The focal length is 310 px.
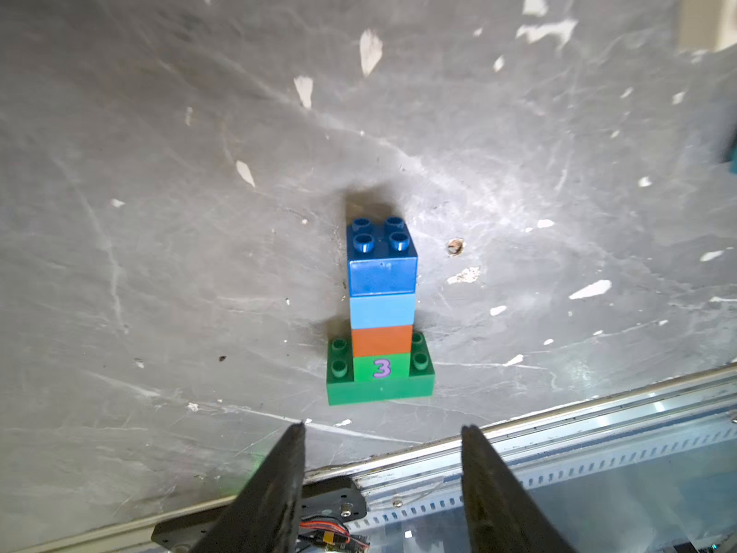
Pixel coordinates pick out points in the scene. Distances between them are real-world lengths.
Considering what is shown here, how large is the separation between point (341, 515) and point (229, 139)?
0.34m

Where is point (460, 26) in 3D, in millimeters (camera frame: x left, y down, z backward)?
(-37, -92, -118)

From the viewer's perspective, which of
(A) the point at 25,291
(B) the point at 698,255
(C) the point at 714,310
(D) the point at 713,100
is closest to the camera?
(D) the point at 713,100

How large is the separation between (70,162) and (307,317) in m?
0.13

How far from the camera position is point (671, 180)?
6.32 inches

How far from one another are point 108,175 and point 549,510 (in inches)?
21.14

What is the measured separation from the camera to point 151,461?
259 mm

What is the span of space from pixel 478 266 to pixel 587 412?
0.21 metres

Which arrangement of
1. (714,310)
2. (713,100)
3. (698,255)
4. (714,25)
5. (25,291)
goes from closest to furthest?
(714,25), (713,100), (25,291), (698,255), (714,310)

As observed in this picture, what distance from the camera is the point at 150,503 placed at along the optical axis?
29.4 cm

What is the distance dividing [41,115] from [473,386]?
28.1cm

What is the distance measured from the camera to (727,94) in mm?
139

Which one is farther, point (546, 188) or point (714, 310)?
point (714, 310)

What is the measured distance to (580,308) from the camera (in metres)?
0.21

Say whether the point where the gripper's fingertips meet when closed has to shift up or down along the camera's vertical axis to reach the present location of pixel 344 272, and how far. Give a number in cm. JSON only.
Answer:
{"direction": "up", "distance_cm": 5.0}

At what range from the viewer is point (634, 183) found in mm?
160

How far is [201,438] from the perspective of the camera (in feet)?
0.81

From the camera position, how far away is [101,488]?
0.27m

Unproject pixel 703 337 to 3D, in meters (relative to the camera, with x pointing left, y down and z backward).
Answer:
(-0.267, 0.045, -0.237)

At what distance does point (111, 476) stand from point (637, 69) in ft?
1.41

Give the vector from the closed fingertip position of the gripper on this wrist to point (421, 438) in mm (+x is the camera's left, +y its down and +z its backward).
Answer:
(-45, 88, -182)

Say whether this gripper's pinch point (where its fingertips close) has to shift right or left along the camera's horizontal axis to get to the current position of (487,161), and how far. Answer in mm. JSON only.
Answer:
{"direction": "right", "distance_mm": 55}

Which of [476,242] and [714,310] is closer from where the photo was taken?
[476,242]

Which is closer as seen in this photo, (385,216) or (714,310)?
(385,216)

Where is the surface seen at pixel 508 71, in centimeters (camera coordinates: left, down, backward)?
(-6.0, -8.2, -12.7)

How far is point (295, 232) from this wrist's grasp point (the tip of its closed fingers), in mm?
102

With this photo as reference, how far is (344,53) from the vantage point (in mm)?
119
